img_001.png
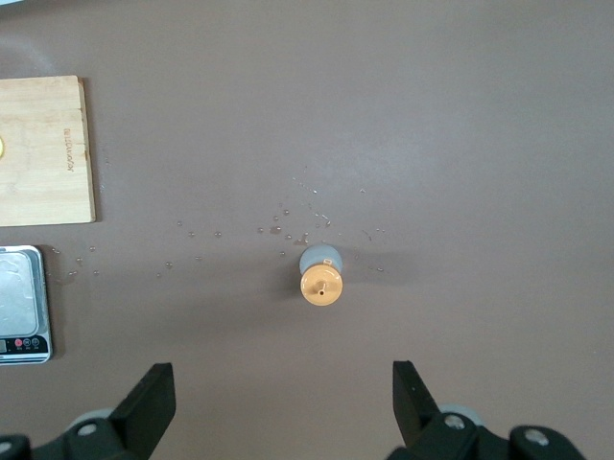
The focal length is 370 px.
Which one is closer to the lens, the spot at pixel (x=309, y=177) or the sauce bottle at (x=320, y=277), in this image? The sauce bottle at (x=320, y=277).
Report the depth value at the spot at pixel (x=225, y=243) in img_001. Approximately 0.630 m.
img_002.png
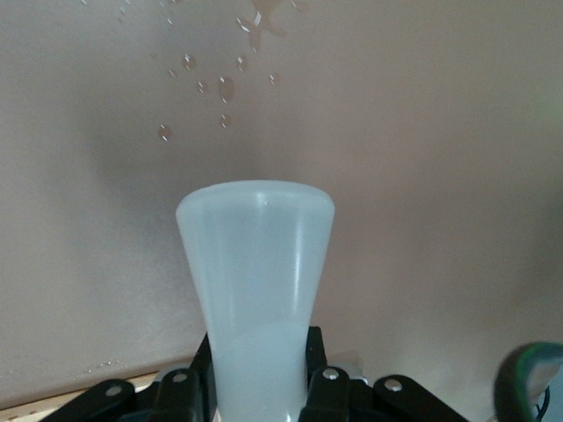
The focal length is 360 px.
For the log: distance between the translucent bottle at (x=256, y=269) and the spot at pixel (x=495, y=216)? Approximately 0.480 m.
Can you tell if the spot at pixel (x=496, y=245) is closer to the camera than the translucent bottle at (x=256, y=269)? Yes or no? No.
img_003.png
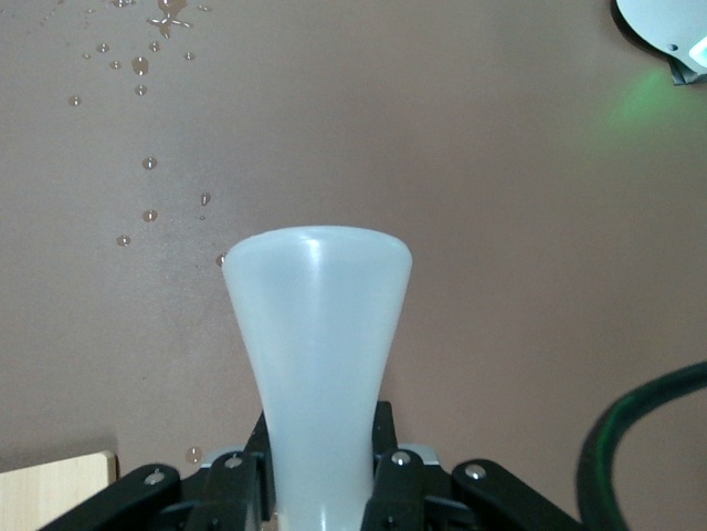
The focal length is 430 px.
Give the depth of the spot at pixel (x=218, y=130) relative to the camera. Approximately 0.360 m.
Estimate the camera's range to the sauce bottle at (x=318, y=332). Approximately 0.126 m.
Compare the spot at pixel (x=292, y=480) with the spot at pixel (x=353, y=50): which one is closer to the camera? The spot at pixel (x=292, y=480).
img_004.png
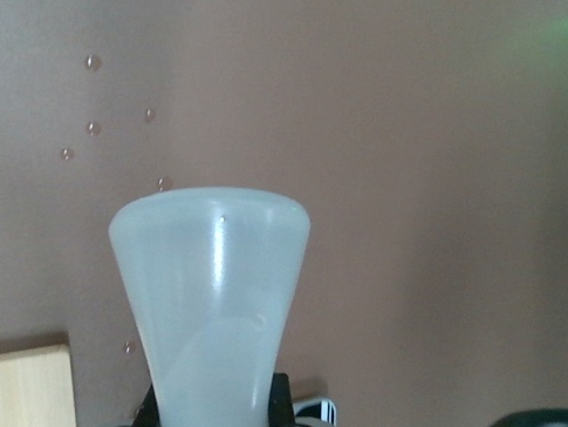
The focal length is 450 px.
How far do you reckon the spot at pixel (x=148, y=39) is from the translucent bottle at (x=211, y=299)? Approximately 0.270 m.
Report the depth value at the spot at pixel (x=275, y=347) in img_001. Approximately 0.643 m.
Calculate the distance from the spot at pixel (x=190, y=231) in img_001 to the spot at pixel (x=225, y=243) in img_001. Approximately 0.064 m.
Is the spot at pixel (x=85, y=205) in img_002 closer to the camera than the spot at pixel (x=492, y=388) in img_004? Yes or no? Yes.
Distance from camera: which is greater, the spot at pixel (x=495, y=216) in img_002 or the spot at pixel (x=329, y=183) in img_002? The spot at pixel (x=495, y=216) in img_002.
